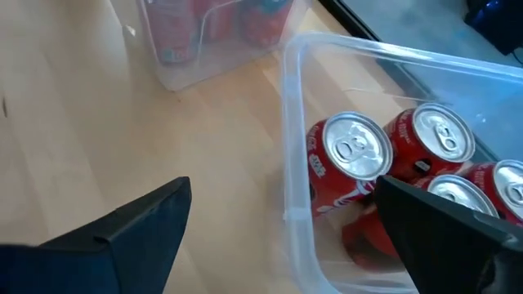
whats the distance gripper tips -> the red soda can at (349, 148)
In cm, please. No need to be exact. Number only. 9
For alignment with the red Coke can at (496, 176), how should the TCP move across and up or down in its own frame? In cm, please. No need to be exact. 17 right, then 3 down
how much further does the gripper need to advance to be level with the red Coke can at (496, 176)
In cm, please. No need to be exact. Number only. 8
